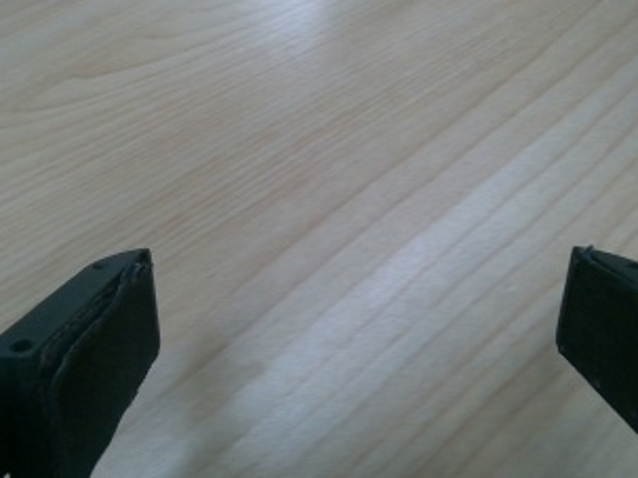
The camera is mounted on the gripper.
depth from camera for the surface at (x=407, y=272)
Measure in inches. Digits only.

5

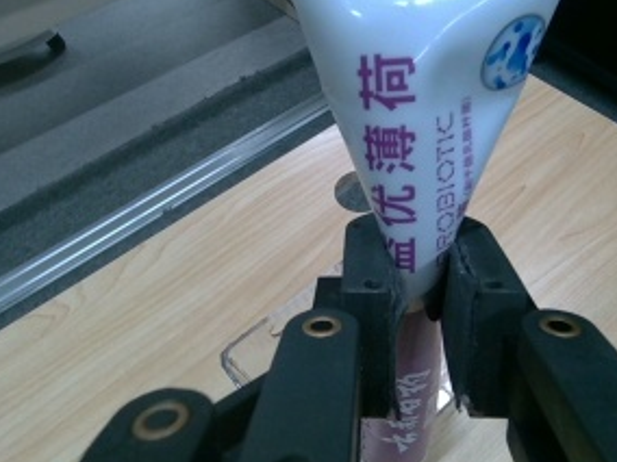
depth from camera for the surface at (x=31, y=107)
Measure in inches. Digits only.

61

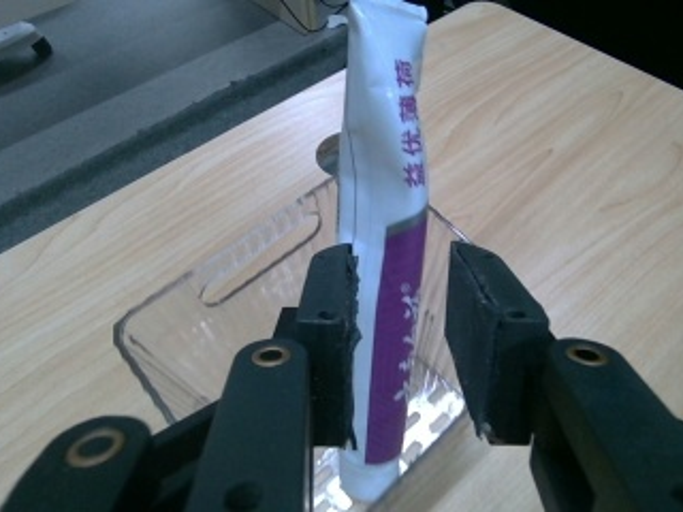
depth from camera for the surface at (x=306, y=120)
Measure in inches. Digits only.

14

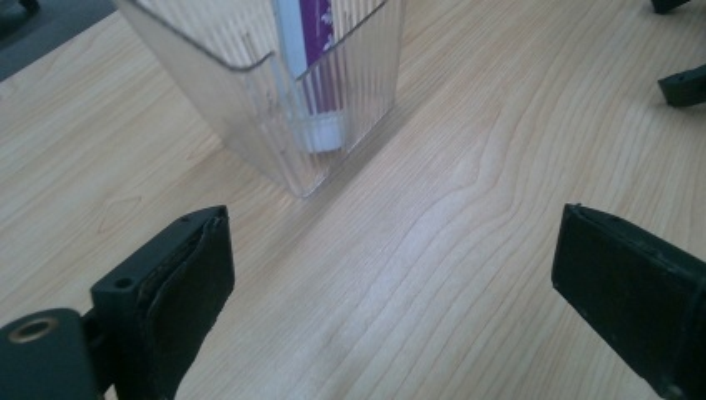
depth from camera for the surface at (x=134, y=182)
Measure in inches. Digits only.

9

